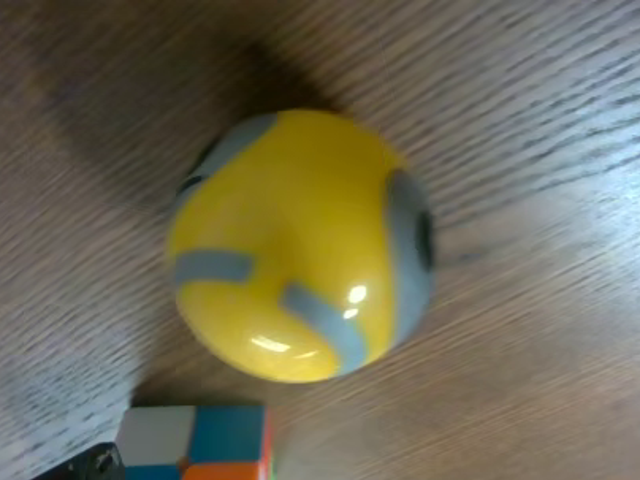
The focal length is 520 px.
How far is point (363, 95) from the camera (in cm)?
12.5
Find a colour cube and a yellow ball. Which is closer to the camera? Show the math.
Colour cube: pixel (194, 449), depth ≈ 17.2 cm
Yellow ball: pixel (300, 243), depth ≈ 8.7 cm
Compare the depths: 8.7 < 17.2
Closer to the camera: yellow ball
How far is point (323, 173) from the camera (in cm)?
8.9
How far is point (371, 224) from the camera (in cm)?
9.0
